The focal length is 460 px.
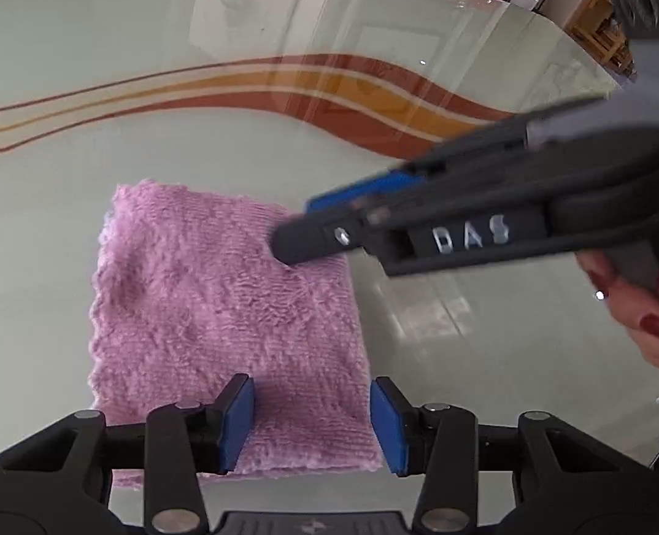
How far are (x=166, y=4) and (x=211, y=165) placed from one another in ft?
0.76

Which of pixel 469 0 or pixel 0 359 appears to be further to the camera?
pixel 469 0

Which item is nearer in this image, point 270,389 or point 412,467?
point 412,467

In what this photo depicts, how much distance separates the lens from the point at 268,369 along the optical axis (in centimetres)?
15.6

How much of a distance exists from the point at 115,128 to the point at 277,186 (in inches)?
4.38

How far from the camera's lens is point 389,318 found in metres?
0.25

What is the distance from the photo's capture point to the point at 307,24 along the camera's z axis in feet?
1.39

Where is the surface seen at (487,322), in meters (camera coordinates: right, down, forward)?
(0.098, 0.033, 0.274)

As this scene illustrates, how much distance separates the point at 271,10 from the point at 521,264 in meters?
0.34

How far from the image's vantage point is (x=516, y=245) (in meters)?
0.11

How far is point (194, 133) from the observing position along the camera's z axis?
0.917ft

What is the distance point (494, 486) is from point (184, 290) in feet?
0.56

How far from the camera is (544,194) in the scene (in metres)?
0.10

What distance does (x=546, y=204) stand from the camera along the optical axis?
10.5 cm

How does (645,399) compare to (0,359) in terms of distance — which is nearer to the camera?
(0,359)

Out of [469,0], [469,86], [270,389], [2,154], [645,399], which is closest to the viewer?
[270,389]

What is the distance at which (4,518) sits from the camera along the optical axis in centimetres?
5.0

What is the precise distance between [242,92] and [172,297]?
21.6 centimetres

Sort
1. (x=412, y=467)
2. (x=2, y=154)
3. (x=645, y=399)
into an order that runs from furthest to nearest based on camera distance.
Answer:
1. (x=645, y=399)
2. (x=2, y=154)
3. (x=412, y=467)

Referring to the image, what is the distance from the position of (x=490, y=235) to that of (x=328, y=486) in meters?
0.13

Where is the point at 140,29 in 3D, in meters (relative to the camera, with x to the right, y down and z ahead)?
(-0.158, -0.205, 0.332)

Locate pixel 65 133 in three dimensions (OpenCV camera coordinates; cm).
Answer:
(-16.3, -8.5, 24.5)

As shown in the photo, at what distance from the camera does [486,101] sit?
45.7 centimetres
